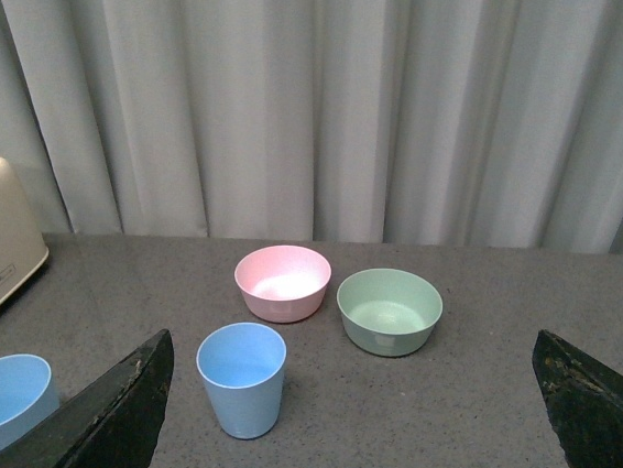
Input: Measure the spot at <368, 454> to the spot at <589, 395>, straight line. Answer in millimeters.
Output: Approximately 338 mm.
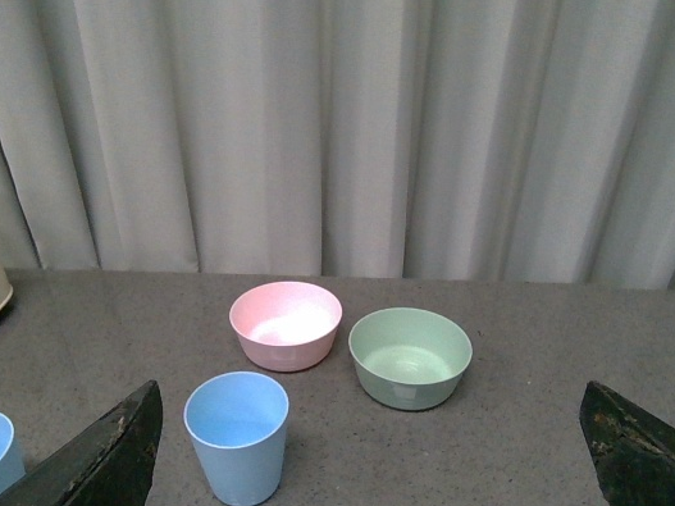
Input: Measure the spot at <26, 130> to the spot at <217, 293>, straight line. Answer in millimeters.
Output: Approximately 297 mm.
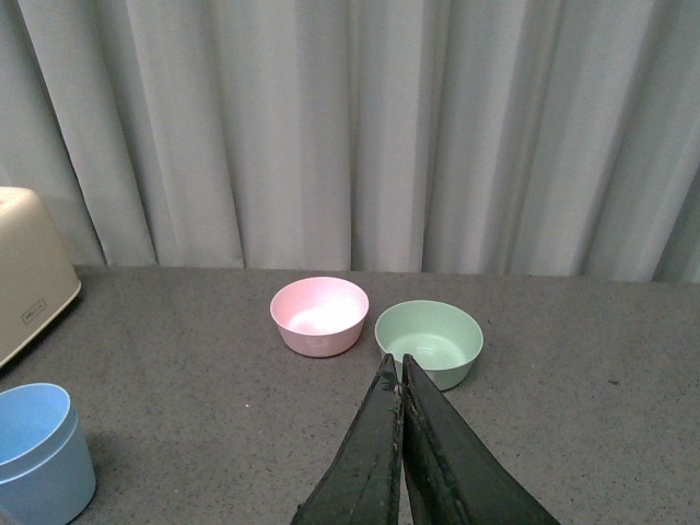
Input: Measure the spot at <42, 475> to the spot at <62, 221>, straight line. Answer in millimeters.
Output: Approximately 473 mm.
